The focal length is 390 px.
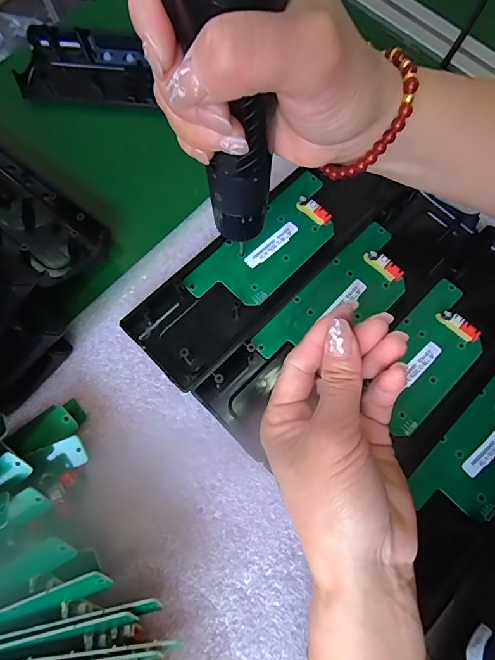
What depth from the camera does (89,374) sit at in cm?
28.0

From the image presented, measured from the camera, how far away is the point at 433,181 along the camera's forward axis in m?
0.218

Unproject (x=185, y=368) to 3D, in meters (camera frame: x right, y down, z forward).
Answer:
(-0.045, 0.028, 0.282)

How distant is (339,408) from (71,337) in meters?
0.210

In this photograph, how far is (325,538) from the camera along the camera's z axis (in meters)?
0.168

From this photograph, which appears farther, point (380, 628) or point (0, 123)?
point (0, 123)

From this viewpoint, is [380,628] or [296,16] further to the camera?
[380,628]

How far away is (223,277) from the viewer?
29.3 cm

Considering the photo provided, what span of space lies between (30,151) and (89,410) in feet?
0.779

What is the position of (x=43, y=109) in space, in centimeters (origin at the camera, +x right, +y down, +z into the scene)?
(-18.6, -20.1, 35.7)

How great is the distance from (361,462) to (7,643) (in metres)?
0.205

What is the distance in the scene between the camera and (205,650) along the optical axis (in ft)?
0.778

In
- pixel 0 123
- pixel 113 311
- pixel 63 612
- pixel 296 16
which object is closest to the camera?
pixel 296 16

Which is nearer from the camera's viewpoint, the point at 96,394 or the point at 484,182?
the point at 484,182

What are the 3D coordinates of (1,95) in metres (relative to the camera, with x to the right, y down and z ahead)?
(-0.222, -0.211, 0.352)

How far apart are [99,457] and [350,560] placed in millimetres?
179

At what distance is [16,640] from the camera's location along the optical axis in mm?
201

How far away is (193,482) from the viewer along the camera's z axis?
26.5 centimetres

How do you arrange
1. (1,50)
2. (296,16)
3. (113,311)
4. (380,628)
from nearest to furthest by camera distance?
(296,16)
(380,628)
(113,311)
(1,50)

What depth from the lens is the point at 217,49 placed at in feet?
0.382

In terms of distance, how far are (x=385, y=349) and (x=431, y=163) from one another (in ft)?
0.333

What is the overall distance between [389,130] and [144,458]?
0.241 meters

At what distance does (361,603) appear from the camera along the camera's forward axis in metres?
0.161
